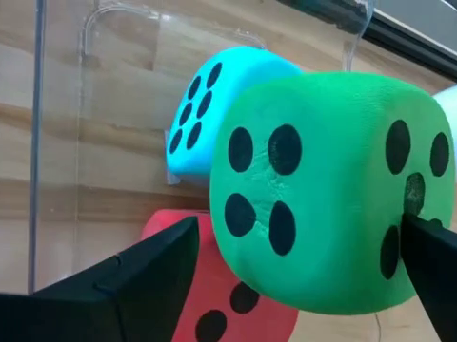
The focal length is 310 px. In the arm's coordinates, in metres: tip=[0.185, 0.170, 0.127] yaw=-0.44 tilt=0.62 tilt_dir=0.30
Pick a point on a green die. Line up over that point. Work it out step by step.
Green die: at (331, 194)
Spot straight below the gripper: (300, 227)
Offset right in the picture ≈ -0.002 m
Offset up in the picture ≈ 0.012 m
Picture right, in the arm's axes = (cos(yaw), sin(yaw)) = (cos(-0.44), sin(-0.44)) = (0.905, -0.426)
Picture up, in the arm's axes = (-sin(yaw), cos(yaw)) = (0.426, 0.905)
Move = offset right × picture right + offset up × picture up = -0.002 × (0.905, -0.426) + 0.012 × (0.426, 0.905) = (0.003, 0.012) m
Target = tip + move = (0.185, 0.170) + (0.003, 0.012) = (0.188, 0.182) m
Distance to move = √(0.003² + 0.012²) = 0.012 m
Lined up to begin with (within 0.02 m)? 0.012 < 0.02, so yes
